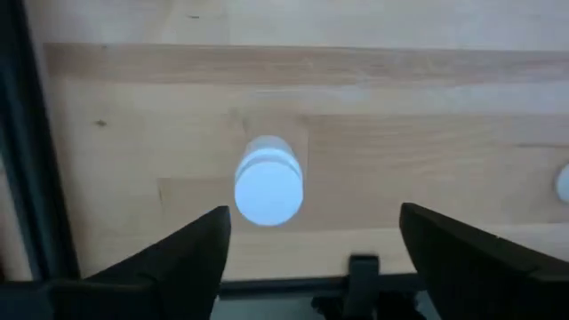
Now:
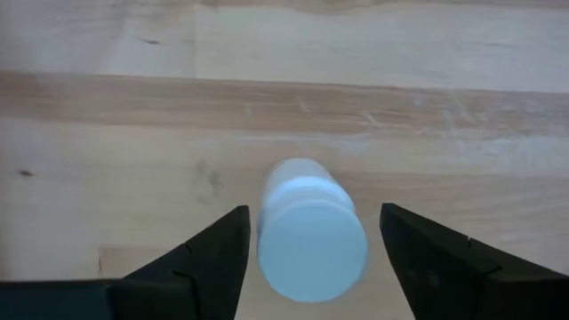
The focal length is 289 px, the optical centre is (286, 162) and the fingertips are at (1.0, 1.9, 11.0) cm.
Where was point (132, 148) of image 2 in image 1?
[181, 101]
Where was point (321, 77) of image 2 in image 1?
[324, 41]
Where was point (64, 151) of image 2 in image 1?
[130, 105]
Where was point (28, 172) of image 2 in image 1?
[103, 122]
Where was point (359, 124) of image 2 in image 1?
[352, 77]
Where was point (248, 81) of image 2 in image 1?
[269, 46]
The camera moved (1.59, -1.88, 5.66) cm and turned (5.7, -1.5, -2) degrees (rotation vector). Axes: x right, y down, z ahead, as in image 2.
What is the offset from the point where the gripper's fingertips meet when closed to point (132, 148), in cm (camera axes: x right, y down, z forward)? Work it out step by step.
Same point in image 1: (181, 101)
Lens distortion: small
With the camera's turn undone = (181, 101) rotated by (-5.7, 1.5, 2) degrees = (193, 128)
Parallax in x = 193 - 132 = 61 px
Pixels from centre = 193 - 286 = -93 px
Depth = (focal length * move right - pixels from centre * move ahead) / parallax = (289 * 1.59 - (-93) * 5.66) / 61 = (459.51 - (-526.38)) / 61 = 985.89 / 61 = 16.2 cm
Right of the camera ≈ -8.8 cm
Down from the camera ≈ -0.8 cm
From the fingertips = (right, down, depth) - fingertips = (-8.8, -0.8, 16.2) - (1.0, 1.9, 11.0) = (-9.8, -2.7, 5.2) cm
Between the fingers? no
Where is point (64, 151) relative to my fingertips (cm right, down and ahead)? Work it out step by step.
Same point in image 1: (130, 105)
Lens distortion: small
With the camera's turn undone = (130, 105) rotated by (-5.7, 1.5, 2) degrees = (143, 130)
Parallax in x = 143 - 64 = 79 px
Pixels from centre = 143 - 286 = -143 px
Depth = (focal length * move right - pixels from centre * move ahead) / parallax = (289 * 1.59 - (-143) * 5.66) / 79 = (459.51 - (-809.38)) / 79 = 1268.89 / 79 = 16.1 cm
Right of the camera ≈ -12.6 cm
Down from the camera ≈ -0.6 cm
From the fingertips = (right, down, depth) - fingertips = (-12.6, -0.6, 16.1) - (1.0, 1.9, 11.0) = (-13.6, -2.5, 5.1) cm
Between the fingers? no
